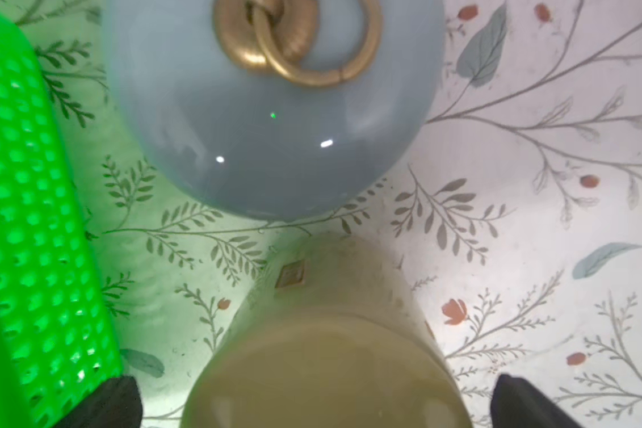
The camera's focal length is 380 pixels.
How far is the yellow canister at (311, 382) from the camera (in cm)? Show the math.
True size ~ 6.4 cm
Opposite edges: (195, 382), (456, 382)
Size in the image = 456 - 195 = 261 px
Depth = focal length * true size / size in the image = 380 * 6.4 / 261 = 9.3 cm
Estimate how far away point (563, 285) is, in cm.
17.5
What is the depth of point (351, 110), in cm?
8.1
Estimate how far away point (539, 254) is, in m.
0.17
